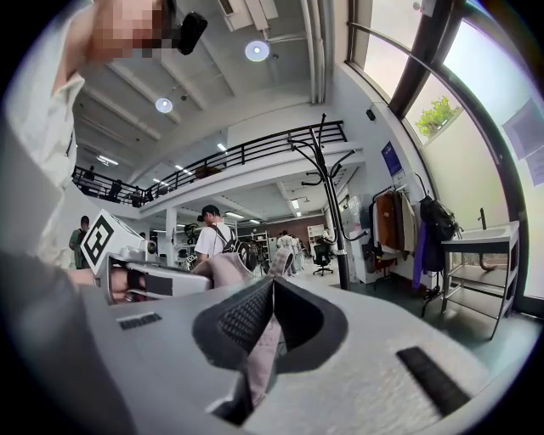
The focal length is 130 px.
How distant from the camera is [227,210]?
4791mm

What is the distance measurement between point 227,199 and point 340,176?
3544mm

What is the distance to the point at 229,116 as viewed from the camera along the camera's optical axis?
3.495 metres

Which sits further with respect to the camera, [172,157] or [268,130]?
[172,157]

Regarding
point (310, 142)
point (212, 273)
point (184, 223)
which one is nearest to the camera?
point (212, 273)

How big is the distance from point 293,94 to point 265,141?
1.927 meters

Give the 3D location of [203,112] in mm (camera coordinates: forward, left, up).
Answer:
(3750, 2627, 3772)

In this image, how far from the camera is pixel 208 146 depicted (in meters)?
4.255

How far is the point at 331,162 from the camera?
91.58 inches

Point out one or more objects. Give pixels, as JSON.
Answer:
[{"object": "cap", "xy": [262, 341]}]

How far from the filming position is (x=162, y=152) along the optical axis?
4.116m

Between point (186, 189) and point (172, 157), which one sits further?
point (172, 157)

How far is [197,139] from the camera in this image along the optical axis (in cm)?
379.1

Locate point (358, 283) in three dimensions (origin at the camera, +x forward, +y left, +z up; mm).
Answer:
(2047, -1639, -1367)

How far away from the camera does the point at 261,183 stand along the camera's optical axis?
2.807 m

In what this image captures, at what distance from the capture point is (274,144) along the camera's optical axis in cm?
294.2

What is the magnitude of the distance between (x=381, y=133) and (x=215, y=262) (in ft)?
8.108

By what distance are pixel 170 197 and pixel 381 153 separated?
16.920 feet
